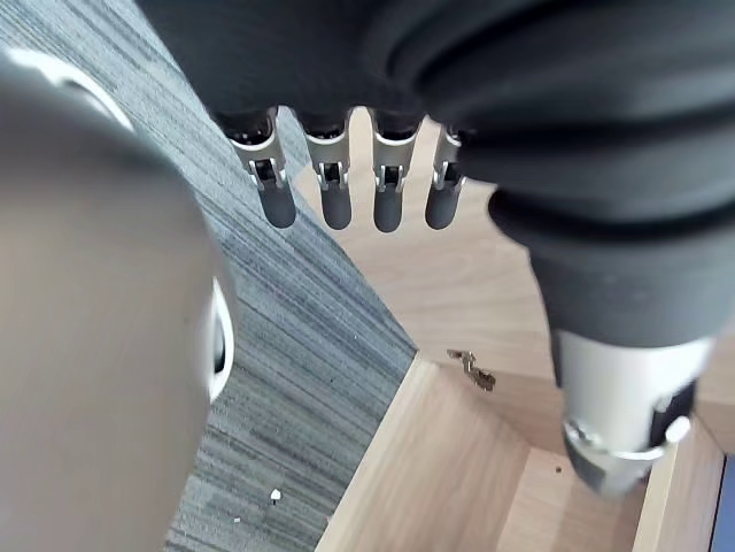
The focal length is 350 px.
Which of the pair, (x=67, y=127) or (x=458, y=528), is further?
(x=458, y=528)

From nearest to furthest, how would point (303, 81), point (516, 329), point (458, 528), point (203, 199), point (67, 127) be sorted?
1. point (303, 81)
2. point (67, 127)
3. point (516, 329)
4. point (203, 199)
5. point (458, 528)

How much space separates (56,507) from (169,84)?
2.147ft

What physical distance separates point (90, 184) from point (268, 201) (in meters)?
0.069

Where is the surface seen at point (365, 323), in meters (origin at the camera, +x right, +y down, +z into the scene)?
(-0.023, 0.073, 0.687)

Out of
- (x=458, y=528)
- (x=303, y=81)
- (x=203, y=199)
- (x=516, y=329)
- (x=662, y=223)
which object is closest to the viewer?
(x=662, y=223)

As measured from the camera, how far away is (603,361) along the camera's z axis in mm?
49

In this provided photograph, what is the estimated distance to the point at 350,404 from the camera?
25.71 inches

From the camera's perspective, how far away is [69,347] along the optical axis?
0.068 metres

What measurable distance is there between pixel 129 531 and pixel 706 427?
1.647 feet

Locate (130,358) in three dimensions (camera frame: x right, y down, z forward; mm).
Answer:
(-56, 16, 79)

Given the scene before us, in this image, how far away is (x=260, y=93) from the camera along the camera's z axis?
6.7 cm

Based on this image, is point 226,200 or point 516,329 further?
point 226,200

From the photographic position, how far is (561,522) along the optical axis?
26.06 inches

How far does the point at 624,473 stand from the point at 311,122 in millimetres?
125

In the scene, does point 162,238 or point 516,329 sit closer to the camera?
point 162,238

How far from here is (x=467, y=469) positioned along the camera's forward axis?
0.696 metres

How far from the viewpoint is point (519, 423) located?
706 millimetres

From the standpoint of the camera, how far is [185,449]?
93mm

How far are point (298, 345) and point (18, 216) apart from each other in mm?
559

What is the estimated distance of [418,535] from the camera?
0.624 metres

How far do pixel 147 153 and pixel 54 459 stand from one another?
103 millimetres

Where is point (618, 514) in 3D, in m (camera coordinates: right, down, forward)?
(0.420, 0.396, 0.604)
